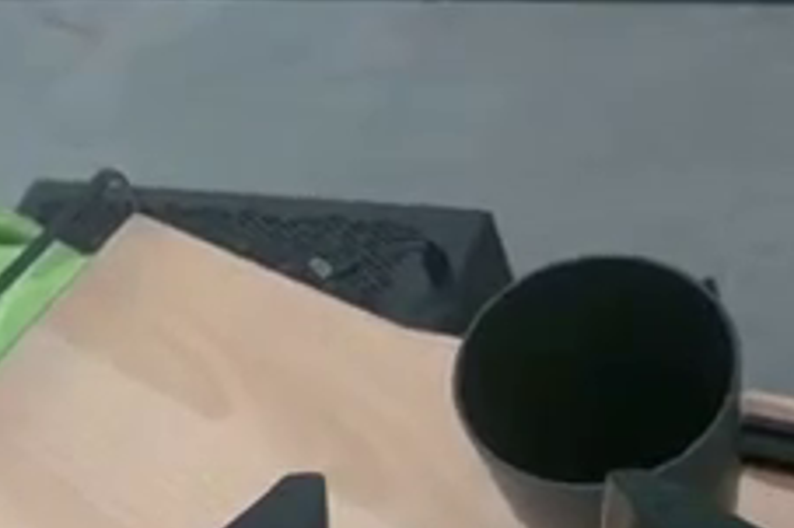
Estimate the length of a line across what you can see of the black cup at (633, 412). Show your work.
True size ≈ 7.6 cm
Endpoints: (504, 496), (736, 346)
Size in the image = sqrt((736 - 504)^2 + (496 - 346)^2) = 276 px
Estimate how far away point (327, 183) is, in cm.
211.7
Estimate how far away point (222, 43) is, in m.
2.524
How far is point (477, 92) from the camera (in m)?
2.134
